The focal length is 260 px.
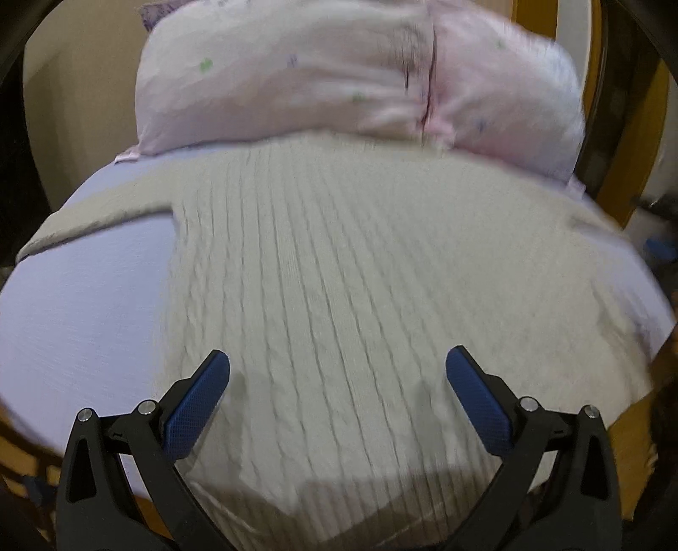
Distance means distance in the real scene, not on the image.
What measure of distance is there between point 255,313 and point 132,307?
0.100 m

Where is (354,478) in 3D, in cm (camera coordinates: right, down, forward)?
(0.7, 8.8, 9.2)

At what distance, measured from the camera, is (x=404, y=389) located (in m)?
0.125

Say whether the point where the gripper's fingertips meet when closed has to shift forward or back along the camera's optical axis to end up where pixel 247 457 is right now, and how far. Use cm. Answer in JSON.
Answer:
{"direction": "back", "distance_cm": 3.5}

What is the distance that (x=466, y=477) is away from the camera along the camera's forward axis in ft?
0.293

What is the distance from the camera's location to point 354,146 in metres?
0.346

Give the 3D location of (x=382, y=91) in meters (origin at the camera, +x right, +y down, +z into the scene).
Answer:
(0.069, -0.293, 0.325)

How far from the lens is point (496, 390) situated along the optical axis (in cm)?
7.3

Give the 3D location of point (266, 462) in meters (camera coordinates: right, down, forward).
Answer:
(-0.032, 0.082, 0.095)

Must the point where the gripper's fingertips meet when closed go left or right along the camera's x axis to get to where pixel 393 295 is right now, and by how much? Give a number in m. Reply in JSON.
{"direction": "right", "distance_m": 0.036}

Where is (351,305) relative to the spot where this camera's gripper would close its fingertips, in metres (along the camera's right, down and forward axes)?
(0.009, -0.019, 0.031)

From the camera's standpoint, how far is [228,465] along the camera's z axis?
0.298 ft

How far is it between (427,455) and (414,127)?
1.410 feet

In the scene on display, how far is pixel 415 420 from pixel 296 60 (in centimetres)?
42.2

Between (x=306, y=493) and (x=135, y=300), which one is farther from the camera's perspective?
(x=135, y=300)

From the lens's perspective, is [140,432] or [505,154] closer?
[140,432]

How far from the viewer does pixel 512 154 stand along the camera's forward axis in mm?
391

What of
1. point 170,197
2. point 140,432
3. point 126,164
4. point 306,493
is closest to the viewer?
point 140,432

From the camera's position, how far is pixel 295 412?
0.375 feet

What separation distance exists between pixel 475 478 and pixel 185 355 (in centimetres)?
17.0

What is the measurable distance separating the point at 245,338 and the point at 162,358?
0.056m

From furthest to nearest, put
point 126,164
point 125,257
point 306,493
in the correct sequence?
point 126,164
point 125,257
point 306,493

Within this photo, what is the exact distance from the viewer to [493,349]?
5.64 inches

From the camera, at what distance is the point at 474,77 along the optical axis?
311 millimetres

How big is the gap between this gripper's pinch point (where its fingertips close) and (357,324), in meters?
0.026

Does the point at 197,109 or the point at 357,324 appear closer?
the point at 357,324

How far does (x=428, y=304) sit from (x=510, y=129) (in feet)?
1.488
